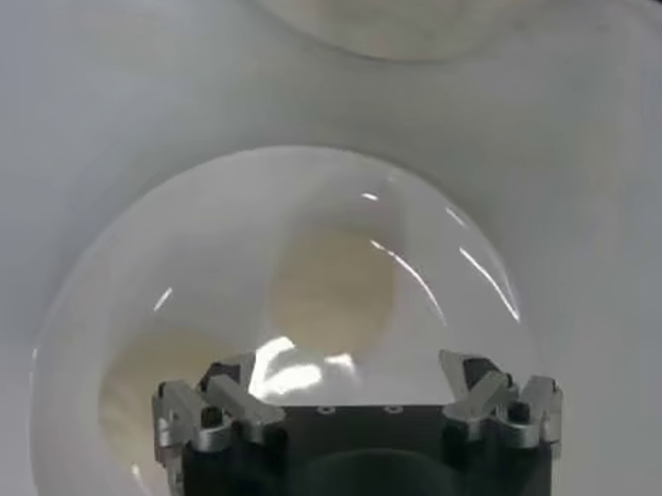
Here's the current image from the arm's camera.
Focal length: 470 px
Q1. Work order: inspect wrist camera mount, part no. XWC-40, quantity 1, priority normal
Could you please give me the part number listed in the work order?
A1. XWC-40

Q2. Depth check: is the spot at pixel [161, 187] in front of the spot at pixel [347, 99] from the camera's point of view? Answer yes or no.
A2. yes

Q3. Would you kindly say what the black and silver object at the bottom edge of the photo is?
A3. A robotic gripper

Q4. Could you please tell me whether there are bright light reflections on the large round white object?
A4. Yes, there are

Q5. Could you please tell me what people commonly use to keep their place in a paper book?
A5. A bookmark

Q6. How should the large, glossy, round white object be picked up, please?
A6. Gently, by its rim

